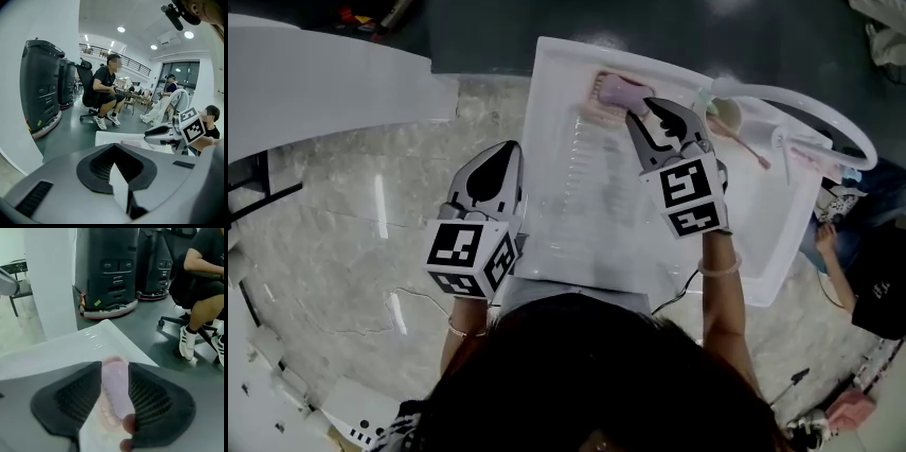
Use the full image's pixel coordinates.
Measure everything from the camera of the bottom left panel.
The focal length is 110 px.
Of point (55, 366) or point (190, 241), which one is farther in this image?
point (190, 241)

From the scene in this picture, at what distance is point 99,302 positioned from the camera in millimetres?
1002

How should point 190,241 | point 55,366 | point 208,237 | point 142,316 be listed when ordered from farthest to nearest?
point 142,316 → point 190,241 → point 208,237 → point 55,366

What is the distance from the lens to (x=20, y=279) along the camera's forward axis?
1.991 m

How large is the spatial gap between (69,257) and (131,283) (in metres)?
0.719

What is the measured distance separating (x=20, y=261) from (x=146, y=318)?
1.878 meters

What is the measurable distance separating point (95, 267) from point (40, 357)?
836 millimetres

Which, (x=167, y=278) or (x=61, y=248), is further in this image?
(x=167, y=278)

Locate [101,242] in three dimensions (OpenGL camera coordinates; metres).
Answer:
(-0.088, 0.732, -0.656)

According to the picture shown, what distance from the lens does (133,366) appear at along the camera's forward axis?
0.110 meters

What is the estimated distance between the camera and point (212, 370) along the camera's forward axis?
729 millimetres

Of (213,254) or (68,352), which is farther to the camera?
(213,254)

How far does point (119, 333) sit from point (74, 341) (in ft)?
0.358

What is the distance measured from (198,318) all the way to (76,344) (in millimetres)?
730

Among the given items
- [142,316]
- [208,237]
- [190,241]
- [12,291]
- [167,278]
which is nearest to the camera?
[12,291]

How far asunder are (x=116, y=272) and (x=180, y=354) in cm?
86.2

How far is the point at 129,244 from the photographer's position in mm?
752

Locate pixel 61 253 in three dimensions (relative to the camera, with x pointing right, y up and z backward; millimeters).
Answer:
(-287, 454, -468)

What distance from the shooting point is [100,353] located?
0.801 feet

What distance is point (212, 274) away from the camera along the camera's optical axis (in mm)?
444

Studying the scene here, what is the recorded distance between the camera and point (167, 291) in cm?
157.2

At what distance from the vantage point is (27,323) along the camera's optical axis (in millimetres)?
1427

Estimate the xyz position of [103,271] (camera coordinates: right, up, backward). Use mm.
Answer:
(-73, 561, -818)
